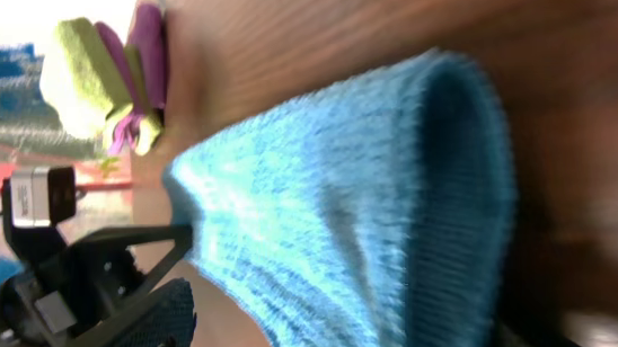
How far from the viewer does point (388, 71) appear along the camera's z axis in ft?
0.27

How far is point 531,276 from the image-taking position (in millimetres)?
80

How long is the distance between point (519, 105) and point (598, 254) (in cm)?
3.5

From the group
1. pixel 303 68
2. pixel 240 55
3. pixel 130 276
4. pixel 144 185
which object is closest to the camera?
pixel 303 68

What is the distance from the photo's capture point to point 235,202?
7.44 inches

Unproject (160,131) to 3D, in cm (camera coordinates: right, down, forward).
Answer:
(-19.1, -5.5, 48.0)

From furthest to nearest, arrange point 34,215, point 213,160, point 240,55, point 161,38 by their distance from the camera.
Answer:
1. point 161,38
2. point 34,215
3. point 240,55
4. point 213,160

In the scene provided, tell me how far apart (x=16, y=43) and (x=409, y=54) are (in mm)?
1248

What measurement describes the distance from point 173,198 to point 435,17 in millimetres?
263

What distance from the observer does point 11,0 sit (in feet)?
3.11

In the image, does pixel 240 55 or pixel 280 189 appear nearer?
pixel 280 189

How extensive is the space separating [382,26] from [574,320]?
95mm

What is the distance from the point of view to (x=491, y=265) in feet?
0.25

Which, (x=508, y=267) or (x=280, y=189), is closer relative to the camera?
(x=508, y=267)

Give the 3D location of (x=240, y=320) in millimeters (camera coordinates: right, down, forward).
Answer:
(-46, 100, 250)

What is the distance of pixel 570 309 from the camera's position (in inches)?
2.87

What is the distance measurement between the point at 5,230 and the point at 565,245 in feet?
1.05

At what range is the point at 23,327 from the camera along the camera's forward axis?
0.875 ft

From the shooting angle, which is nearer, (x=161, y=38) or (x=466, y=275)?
(x=466, y=275)

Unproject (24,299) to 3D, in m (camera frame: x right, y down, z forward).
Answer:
(-0.184, 0.081, 0.243)

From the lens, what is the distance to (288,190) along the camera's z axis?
125 millimetres

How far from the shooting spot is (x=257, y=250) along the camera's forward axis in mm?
170
